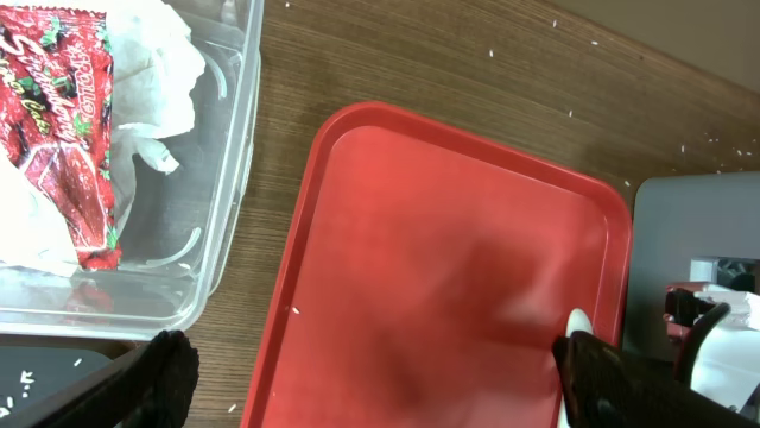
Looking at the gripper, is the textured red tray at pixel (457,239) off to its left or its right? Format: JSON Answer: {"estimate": "right"}
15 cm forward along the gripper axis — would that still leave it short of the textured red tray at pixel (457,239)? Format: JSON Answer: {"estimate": true}
